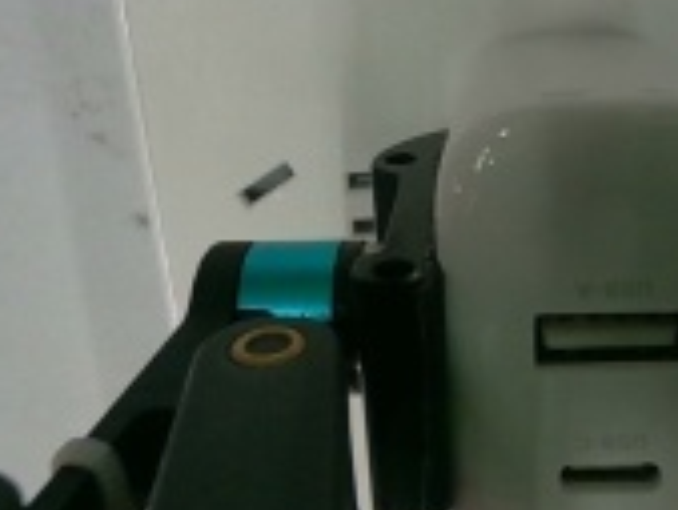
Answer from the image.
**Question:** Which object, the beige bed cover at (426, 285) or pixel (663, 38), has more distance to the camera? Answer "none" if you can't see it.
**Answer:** none

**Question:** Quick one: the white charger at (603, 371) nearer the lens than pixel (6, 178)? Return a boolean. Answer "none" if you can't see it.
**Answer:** true

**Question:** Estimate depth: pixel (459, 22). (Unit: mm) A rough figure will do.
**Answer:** 108 millimeters

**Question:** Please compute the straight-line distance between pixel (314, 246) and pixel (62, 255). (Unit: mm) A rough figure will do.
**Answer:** 75 millimeters

